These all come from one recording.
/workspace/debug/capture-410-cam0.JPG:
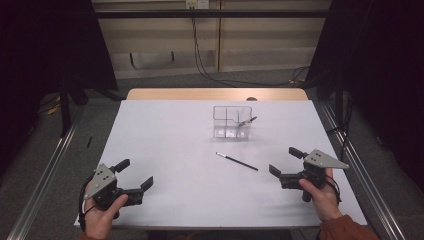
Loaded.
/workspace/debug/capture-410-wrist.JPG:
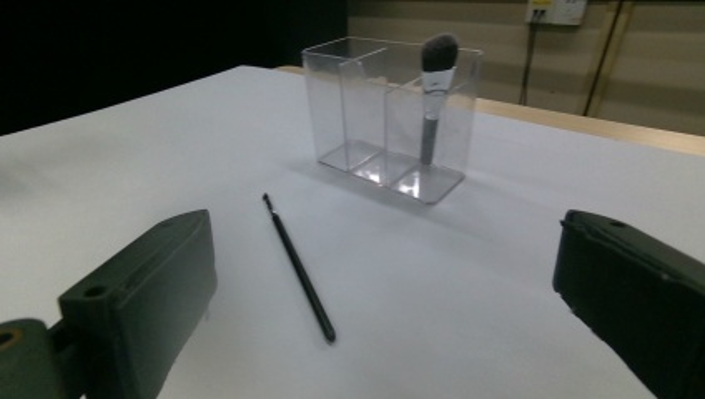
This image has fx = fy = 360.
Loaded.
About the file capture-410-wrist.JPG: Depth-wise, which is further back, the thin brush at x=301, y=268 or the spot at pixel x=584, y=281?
The thin brush at x=301, y=268.

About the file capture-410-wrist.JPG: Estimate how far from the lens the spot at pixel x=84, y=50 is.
27.9 in.

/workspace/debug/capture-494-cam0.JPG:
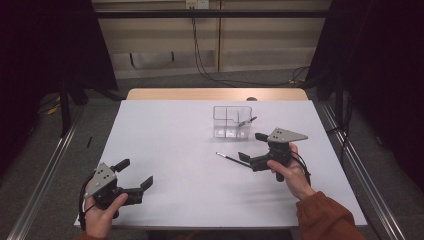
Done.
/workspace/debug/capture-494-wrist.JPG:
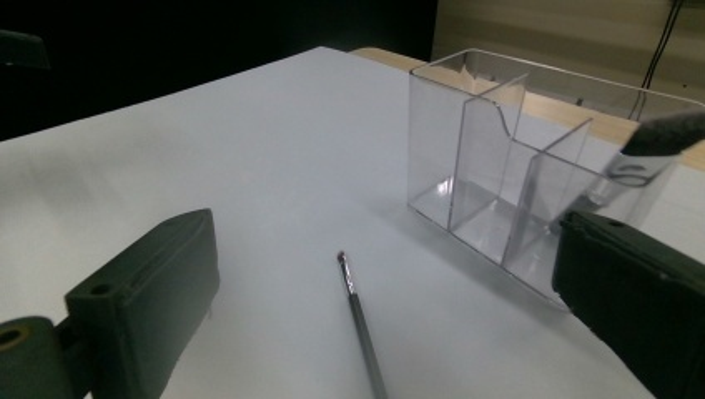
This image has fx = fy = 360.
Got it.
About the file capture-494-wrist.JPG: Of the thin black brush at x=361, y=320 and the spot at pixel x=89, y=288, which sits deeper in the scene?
The thin black brush at x=361, y=320.

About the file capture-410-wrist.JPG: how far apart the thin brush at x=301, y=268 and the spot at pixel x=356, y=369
2.8 in.

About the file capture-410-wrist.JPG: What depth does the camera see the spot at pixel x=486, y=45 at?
54.5 in.

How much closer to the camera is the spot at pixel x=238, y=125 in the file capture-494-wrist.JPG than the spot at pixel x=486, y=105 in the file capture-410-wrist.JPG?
3.8 in.

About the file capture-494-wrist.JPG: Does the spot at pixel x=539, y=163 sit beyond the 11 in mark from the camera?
Nope.

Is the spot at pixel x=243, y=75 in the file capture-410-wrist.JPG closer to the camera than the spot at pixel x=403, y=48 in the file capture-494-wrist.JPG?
Yep.

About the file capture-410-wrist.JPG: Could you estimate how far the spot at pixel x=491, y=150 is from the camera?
13.3 in.

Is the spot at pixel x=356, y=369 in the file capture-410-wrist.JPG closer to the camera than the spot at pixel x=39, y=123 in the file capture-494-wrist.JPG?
Yep.

